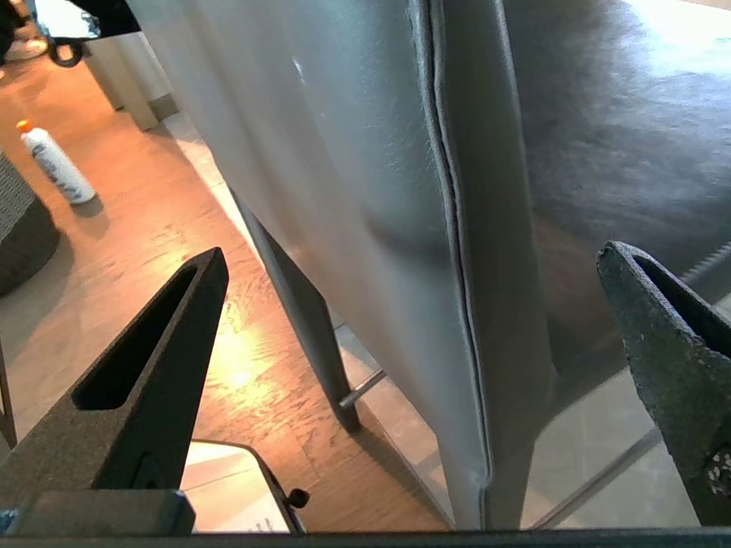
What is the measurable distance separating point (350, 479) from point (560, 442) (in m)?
0.338

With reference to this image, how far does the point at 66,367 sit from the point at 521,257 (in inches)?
46.74

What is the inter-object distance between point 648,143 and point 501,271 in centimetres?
22.6

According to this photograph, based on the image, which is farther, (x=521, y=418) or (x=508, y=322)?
(x=521, y=418)

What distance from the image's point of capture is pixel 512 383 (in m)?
0.185

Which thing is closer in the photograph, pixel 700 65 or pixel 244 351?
pixel 700 65

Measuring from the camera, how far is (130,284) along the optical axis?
122.3 centimetres

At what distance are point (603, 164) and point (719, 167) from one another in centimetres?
6.2

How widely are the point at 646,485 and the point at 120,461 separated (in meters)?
0.812

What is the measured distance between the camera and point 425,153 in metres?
0.110

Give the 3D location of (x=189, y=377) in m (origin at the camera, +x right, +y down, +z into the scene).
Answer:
(-0.034, 0.020, 0.097)

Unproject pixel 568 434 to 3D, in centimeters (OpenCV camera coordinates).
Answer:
(32.2, 25.5, 76.1)

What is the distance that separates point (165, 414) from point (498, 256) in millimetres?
93

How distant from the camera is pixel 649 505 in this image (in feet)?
2.203

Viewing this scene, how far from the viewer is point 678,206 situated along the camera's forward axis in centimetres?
26.0

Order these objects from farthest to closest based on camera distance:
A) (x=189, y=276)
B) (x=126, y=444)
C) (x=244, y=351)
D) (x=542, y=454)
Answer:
(x=244, y=351) → (x=542, y=454) → (x=189, y=276) → (x=126, y=444)

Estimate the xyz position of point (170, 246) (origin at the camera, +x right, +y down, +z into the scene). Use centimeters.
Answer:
(-50.9, -7.1, 128.9)

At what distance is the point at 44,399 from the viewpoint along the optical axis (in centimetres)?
103.7

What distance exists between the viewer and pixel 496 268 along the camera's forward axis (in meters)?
0.138

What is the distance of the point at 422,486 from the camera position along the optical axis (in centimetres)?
75.3

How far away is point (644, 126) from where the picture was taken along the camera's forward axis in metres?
0.310

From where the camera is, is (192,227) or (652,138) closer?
(652,138)

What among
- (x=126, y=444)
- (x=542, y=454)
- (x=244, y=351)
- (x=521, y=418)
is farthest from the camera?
(x=244, y=351)
